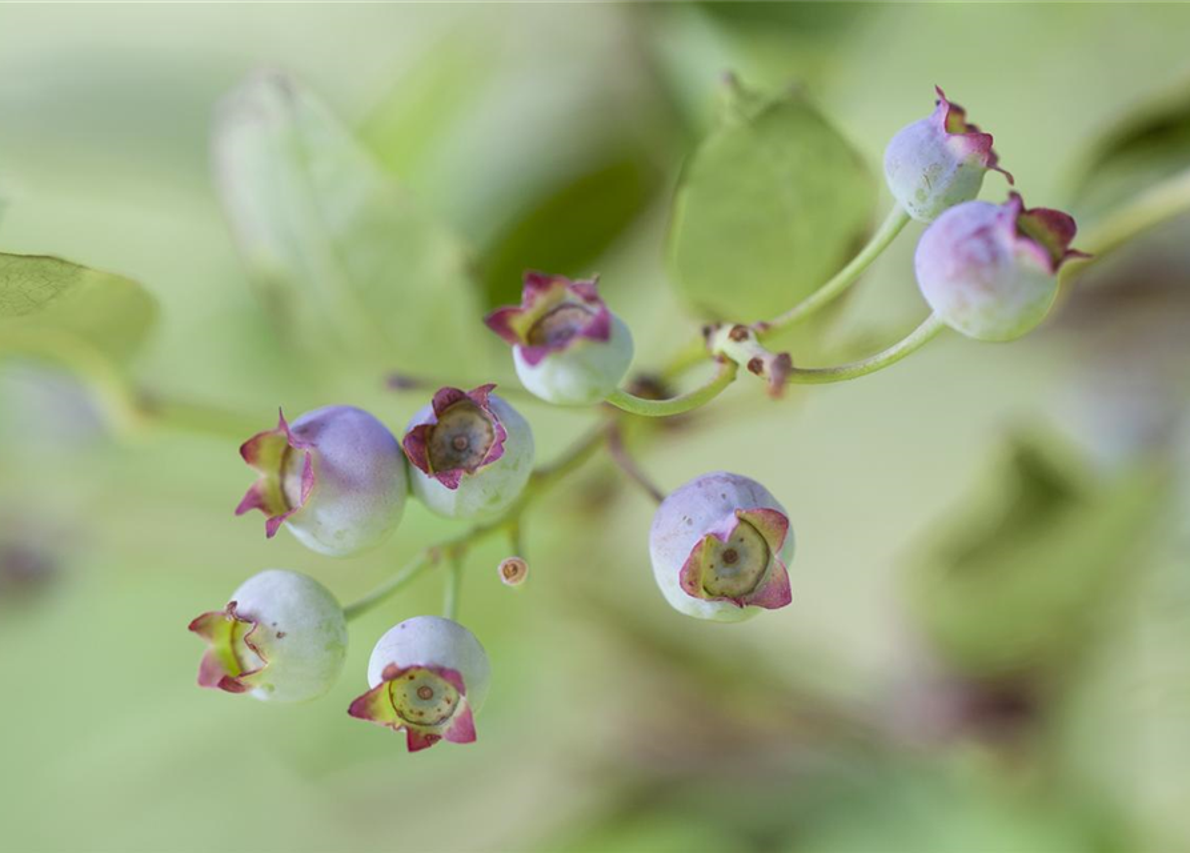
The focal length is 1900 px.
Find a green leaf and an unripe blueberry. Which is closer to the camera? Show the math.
Green leaf: at (337, 236), depth ≈ 15.3 cm
Unripe blueberry: at (328, 480), depth ≈ 11.4 cm
Comparison: 11.4 < 15.3
Closer to the camera: unripe blueberry
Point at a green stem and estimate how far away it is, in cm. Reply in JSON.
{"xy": [479, 529], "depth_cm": 12.4}
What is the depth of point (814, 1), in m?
0.18
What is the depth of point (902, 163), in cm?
11.5
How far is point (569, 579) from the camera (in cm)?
20.5
